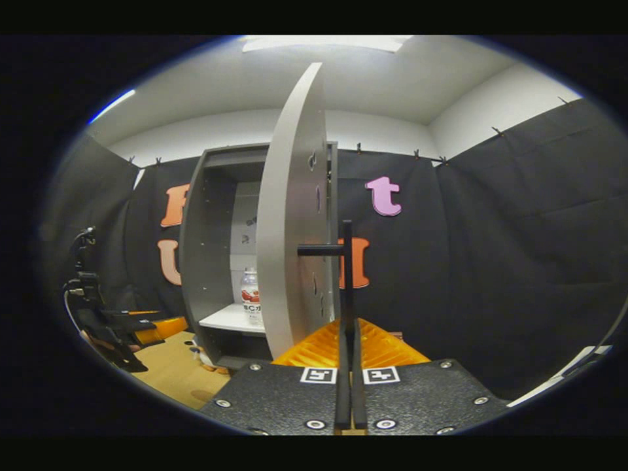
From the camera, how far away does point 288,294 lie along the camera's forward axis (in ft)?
0.321

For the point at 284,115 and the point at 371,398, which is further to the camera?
the point at 284,115

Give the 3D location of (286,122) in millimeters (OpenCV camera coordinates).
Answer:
(-20, -80, 113)

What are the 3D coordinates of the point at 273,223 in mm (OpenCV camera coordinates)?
(-20, -7, 100)

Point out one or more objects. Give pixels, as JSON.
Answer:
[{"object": "bottle", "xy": [249, 297]}, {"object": "cabinet door", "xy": [288, 216]}]

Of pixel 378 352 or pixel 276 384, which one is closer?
pixel 276 384

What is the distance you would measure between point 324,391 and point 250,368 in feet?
0.103

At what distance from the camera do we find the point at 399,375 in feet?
0.176

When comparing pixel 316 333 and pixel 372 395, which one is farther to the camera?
pixel 316 333

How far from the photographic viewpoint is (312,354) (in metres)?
0.084

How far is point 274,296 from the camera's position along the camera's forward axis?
0.314 ft

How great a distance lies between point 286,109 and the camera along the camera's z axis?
117 mm

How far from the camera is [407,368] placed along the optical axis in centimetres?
5.7

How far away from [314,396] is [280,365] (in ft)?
0.075

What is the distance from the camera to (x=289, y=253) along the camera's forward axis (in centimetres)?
10.6

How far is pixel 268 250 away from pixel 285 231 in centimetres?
1.3

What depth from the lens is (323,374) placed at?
2.44 inches

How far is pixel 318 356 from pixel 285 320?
0.083 feet
